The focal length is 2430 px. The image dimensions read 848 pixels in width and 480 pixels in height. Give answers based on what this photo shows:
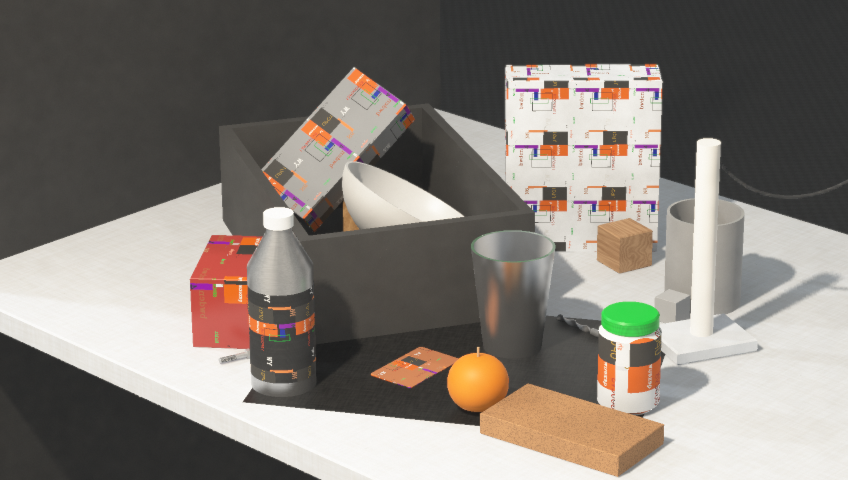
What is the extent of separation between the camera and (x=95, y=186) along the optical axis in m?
2.89

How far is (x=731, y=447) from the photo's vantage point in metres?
2.36

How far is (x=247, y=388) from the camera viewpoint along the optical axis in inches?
97.94

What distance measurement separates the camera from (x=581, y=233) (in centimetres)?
281.1

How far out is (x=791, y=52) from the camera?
574.6 centimetres

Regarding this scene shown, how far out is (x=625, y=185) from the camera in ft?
9.15

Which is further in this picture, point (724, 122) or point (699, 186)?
point (724, 122)

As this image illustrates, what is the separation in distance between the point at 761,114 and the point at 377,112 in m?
2.66

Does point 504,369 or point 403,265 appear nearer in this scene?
point 504,369

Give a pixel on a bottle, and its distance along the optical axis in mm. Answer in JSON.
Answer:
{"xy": [281, 310], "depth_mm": 2431}

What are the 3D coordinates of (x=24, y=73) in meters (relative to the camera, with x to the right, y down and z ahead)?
(-0.454, -0.189, 2.765)

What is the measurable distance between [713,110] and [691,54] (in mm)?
403

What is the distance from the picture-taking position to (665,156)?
5094 mm

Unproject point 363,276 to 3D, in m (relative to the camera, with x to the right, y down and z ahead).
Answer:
(-0.064, 0.039, 2.574)

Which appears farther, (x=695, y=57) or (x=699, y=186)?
(x=695, y=57)

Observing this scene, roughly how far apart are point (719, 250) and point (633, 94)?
23.2cm

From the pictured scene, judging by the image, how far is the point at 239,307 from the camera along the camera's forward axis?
2.56 m

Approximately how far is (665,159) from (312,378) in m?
2.69
